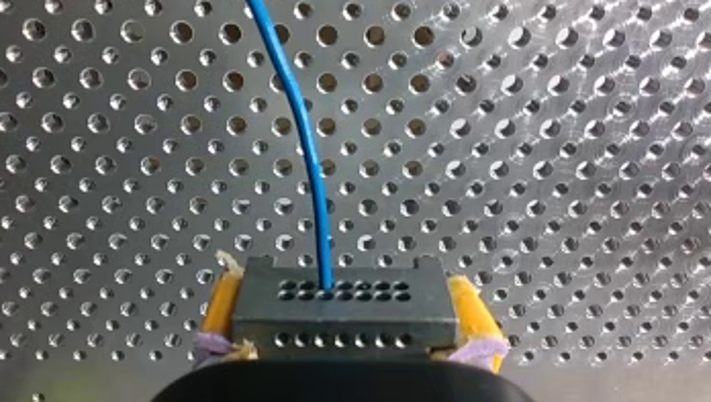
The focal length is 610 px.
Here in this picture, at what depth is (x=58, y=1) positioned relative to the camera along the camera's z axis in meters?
0.248

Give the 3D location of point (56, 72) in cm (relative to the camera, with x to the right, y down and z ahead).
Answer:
(-12.7, -5.5, 25.8)

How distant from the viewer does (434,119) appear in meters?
0.275

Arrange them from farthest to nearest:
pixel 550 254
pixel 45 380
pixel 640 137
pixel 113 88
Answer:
pixel 45 380, pixel 550 254, pixel 640 137, pixel 113 88

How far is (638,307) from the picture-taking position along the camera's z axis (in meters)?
0.327

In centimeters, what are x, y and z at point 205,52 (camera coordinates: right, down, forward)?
(-6.3, -6.3, 25.8)

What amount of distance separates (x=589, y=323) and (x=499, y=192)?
96 mm

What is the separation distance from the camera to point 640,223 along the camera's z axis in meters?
0.304

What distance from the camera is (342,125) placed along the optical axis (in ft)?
0.900

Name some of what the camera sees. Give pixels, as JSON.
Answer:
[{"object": "black connector", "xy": [346, 303]}, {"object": "blue cable", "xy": [297, 107]}]

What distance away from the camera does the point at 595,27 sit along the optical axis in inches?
10.26

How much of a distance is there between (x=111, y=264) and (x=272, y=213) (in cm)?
8.5

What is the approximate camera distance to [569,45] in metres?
0.265

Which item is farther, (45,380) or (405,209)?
(45,380)

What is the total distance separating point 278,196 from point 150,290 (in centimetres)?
8.8

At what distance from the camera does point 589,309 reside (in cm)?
33.0

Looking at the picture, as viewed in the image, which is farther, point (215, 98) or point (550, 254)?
point (550, 254)

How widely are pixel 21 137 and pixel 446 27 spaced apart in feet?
0.629
